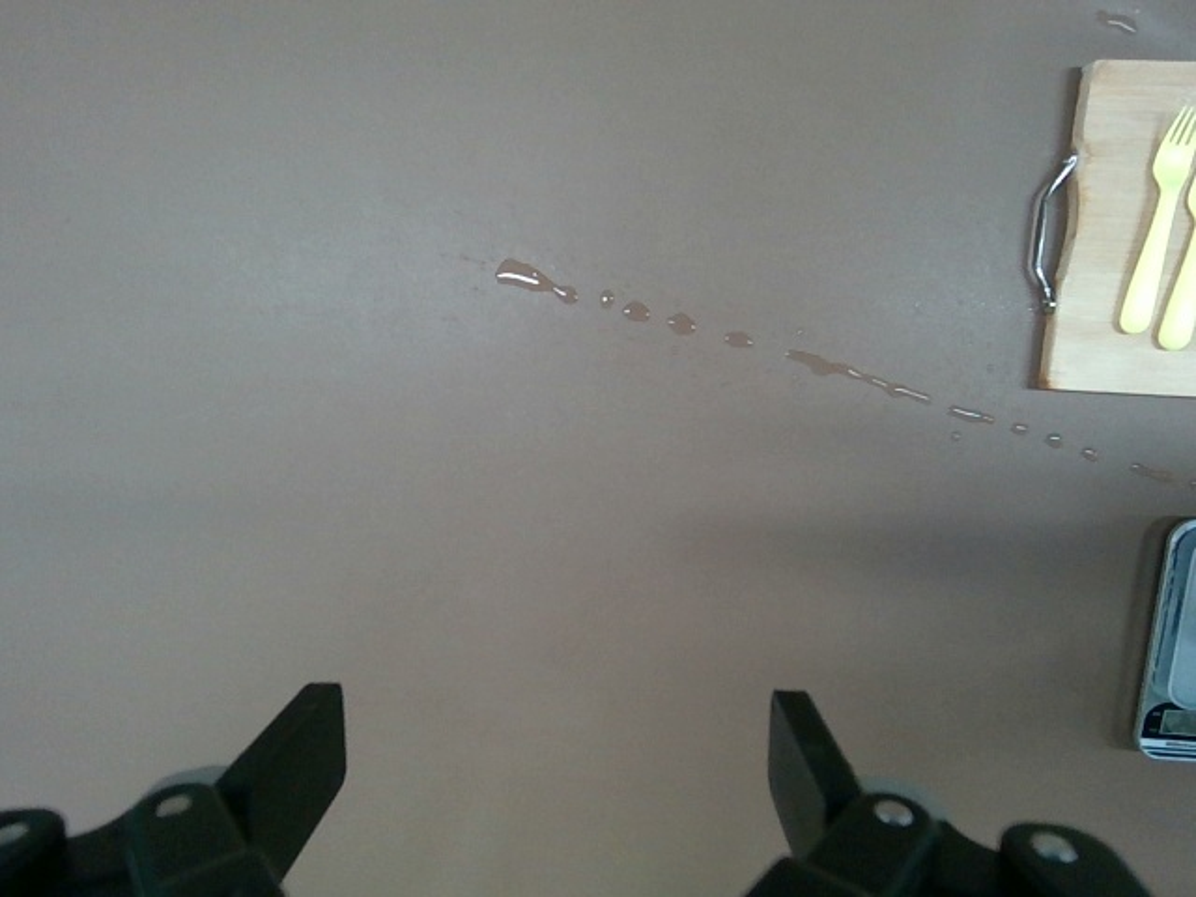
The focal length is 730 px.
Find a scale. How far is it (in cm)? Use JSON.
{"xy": [1168, 683], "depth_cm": 57.1}
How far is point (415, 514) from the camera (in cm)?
60.5
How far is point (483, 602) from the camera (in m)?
0.61
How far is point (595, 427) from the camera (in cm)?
58.9
